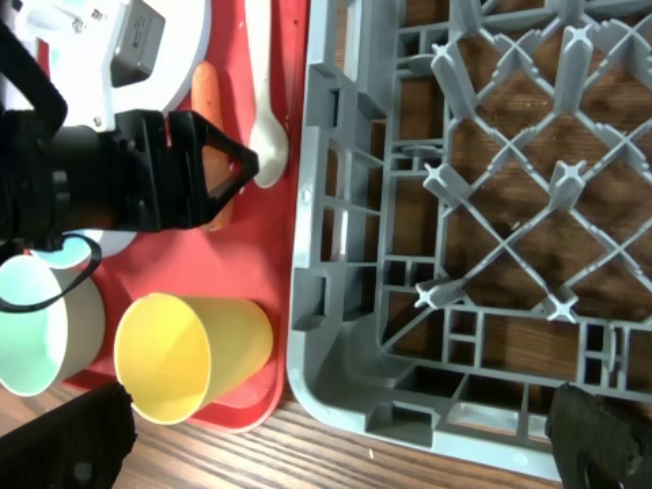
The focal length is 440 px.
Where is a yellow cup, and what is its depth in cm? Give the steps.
Position in the image: (175, 347)
Edge pixels: (154, 293), (221, 394)
Span in the image = sqrt((221 - 154)^2 + (394 - 293)^2) = 121 px
True span: about 7.3 cm
Distance from the camera = focal length * true span / span in the image = 440 * 7.3 / 121 = 26.5 cm
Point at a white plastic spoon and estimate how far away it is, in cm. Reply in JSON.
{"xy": [269, 141], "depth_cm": 31.8}
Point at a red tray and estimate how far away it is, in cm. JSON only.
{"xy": [230, 262], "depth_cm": 33.9}
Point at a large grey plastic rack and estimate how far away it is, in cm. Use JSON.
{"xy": [351, 378], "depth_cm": 23.1}
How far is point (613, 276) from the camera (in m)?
0.234
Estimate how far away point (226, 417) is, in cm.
32.5
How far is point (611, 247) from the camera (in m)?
0.228
